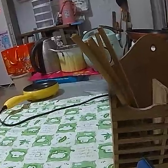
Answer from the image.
Straight-line distance, point (72,23) to the kettle @ (45,58): 1.15 m.
Comparing the yellow pan @ (39,91) with the slatted wooden utensil holder @ (160,134), the nearer to the camera is the slatted wooden utensil holder.
Point (109,3) appears at a camera distance of 2.21 m.
The depth of the kettle @ (45,58) is 1.03 m.
The z-distance from the camera to point (72,23) is 2.01 m.
